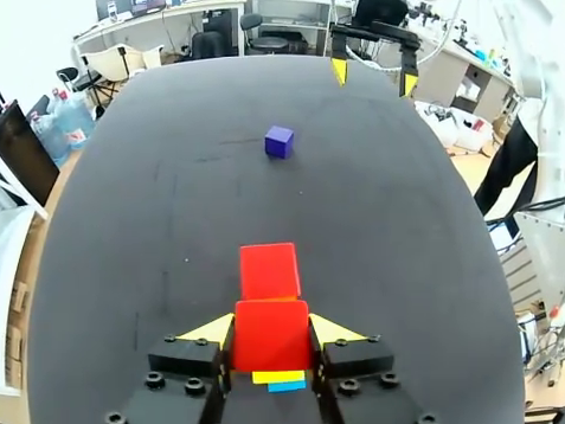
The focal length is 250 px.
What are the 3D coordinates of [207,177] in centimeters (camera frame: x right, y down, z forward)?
(-9.9, -4.7, 31.9)

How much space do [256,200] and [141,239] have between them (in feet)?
0.486

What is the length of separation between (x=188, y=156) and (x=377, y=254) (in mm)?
285

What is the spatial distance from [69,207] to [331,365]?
1.319 ft

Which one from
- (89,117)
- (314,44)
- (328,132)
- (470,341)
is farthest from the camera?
(314,44)

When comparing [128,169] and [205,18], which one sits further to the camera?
[205,18]

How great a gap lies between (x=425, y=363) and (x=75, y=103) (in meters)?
2.176

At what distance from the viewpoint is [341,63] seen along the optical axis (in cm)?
29.1

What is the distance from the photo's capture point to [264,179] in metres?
0.321

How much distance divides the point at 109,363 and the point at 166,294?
0.105m

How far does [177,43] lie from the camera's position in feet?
7.017

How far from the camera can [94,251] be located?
244 millimetres

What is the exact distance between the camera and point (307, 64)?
1.792 feet

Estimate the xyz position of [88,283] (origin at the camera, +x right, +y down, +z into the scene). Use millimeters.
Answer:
(-229, 82, 220)

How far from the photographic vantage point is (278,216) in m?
0.291

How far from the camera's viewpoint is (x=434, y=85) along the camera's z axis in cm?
149.4

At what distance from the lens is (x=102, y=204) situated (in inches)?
11.17

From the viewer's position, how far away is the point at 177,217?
0.281 metres

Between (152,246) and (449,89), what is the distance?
7.273ft

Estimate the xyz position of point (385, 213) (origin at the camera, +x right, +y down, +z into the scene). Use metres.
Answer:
(0.134, 0.001, 0.305)

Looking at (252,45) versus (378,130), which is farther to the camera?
(252,45)

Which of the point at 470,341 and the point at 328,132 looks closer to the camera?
the point at 470,341

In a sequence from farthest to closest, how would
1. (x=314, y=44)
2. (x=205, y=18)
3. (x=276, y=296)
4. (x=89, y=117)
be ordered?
1. (x=314, y=44)
2. (x=205, y=18)
3. (x=89, y=117)
4. (x=276, y=296)
